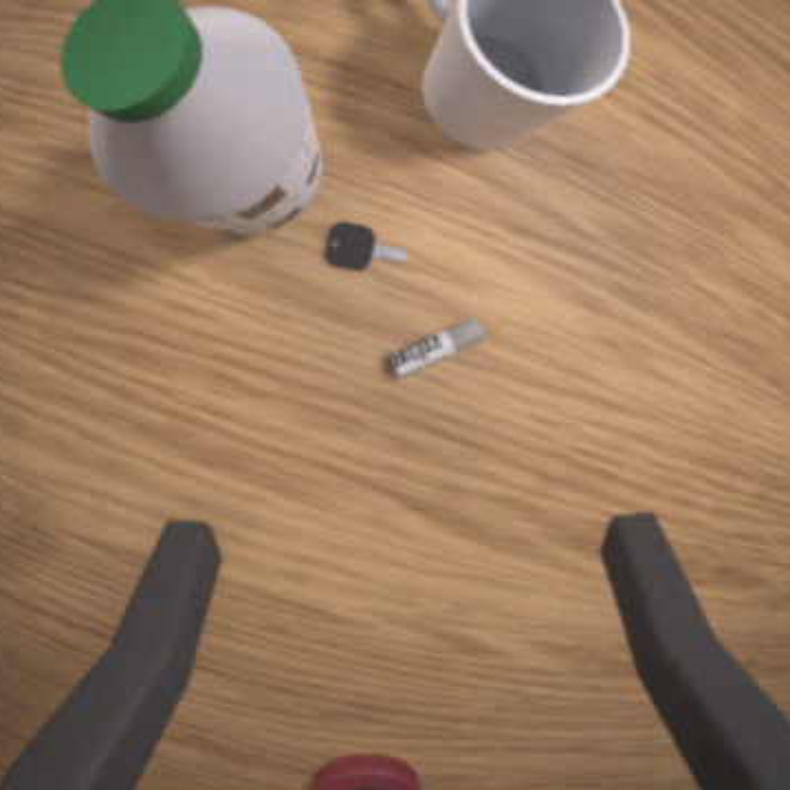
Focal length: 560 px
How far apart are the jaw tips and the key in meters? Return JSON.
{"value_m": 0.211}
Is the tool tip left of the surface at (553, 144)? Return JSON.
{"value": true}
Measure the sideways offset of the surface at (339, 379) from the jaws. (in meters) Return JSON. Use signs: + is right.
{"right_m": -0.036}
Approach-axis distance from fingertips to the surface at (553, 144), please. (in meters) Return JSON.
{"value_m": 0.243}
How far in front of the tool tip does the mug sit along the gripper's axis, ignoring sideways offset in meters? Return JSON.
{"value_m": 0.252}
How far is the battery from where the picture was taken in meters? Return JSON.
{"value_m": 0.288}
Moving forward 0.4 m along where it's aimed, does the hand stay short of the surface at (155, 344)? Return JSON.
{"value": false}
